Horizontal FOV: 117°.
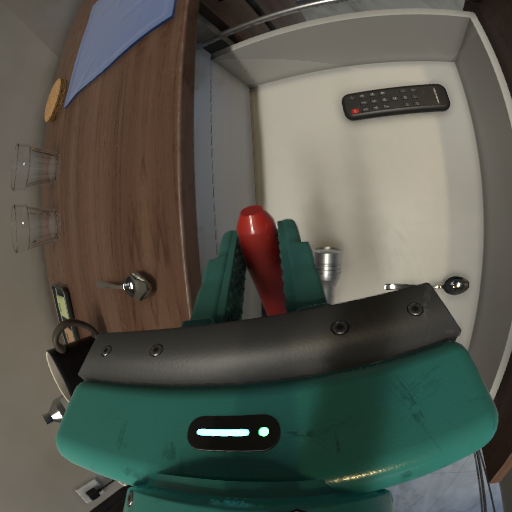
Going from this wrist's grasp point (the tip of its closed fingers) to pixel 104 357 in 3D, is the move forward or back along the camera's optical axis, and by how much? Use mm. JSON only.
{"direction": "back", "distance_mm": 87}

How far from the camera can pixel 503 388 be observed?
0.163 meters

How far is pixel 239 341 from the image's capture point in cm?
6.2

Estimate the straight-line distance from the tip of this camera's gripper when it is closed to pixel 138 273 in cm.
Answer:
15.9

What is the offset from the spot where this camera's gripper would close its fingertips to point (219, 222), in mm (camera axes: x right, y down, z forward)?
(-53, -36, 188)

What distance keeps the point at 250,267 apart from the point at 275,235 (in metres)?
0.023

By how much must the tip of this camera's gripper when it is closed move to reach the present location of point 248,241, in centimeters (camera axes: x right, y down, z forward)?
(-0.7, 0.3, -2.4)

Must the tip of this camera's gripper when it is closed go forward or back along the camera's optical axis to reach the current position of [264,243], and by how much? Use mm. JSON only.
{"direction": "back", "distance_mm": 23}

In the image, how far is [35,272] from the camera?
0.418 m

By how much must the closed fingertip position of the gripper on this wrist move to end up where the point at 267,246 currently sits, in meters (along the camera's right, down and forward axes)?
(0.003, 0.005, -0.022)

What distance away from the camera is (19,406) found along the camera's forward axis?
32.4 cm

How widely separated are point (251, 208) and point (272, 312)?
0.072 m

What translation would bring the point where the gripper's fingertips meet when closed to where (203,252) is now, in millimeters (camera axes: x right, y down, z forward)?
(-69, 6, 159)

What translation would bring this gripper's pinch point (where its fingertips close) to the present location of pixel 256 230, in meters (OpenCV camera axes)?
(-0.003, -0.002, -0.027)

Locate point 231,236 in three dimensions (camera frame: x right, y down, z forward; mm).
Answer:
(-14, -11, 141)

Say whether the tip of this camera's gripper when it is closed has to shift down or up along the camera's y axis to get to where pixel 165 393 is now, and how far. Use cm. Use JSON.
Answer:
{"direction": "down", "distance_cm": 4.3}

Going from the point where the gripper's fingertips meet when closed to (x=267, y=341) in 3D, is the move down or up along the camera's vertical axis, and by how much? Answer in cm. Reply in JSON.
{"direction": "down", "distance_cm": 3.1}

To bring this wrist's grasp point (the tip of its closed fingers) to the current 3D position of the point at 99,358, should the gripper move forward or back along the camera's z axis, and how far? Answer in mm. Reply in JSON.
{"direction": "back", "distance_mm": 87}

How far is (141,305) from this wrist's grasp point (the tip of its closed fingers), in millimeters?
173

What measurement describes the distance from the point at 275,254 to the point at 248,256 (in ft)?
0.048
